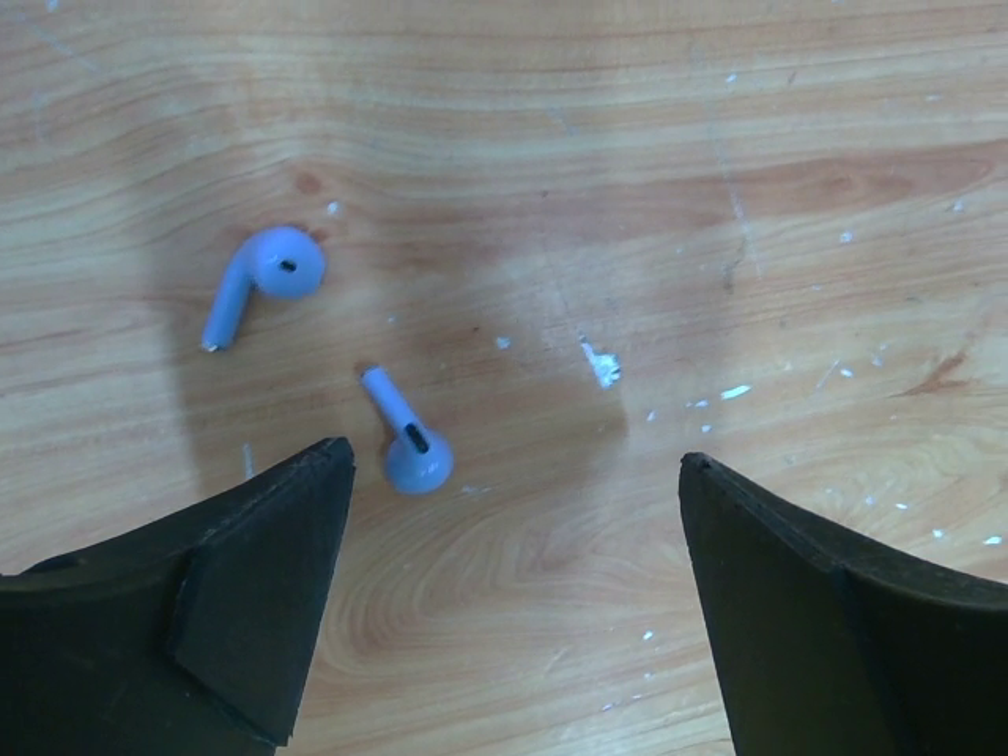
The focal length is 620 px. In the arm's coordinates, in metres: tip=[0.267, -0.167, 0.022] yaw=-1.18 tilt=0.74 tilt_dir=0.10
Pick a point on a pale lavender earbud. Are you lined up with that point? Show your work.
Pale lavender earbud: pixel (277, 260)
Going straight down, the gripper lands at: (498, 445)
Gap right in the picture ~ -0.051 m
Gap up in the picture ~ 0.046 m
Picture right, in the arm's axes = (cos(yaw), sin(yaw)) = (cos(-1.18), sin(-1.18)) = (0.381, -0.925)
Picture up, in the arm's axes = (-sin(yaw), cos(yaw)) = (0.925, 0.381)
Move = gap right * picture right + gap up * picture up = -0.051 * (0.381, -0.925) + 0.046 * (0.925, 0.381) = (0.023, 0.065) m
Target = tip + move = (0.267, -0.167) + (0.023, 0.065) = (0.290, -0.102) m
Distance to move = sqrt(0.023**2 + 0.065**2) = 0.069 m
Lined up (within 0.02 m)? 0.069 >= 0.02, so no
